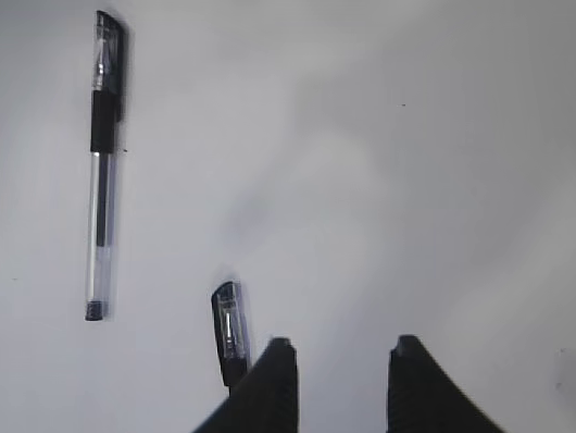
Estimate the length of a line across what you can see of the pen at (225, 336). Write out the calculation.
True size ≈ 1.3 cm
Edge pixels: (216, 338), (242, 334)
Size in the image = √((242 − 216)² + (338 − 334)²) = 26 px
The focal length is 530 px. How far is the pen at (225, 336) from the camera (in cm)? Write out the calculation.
Distance from the camera = focal length × true size / size in the image = 530 × 1.3 / 26 = 26.5 cm
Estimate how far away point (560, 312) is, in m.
0.265
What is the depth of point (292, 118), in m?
0.268
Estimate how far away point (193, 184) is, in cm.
27.2
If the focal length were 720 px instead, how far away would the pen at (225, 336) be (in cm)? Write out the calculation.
Distance from the camera = focal length × true size / size in the image = 720 × 1.3 / 26 = 36.0 cm
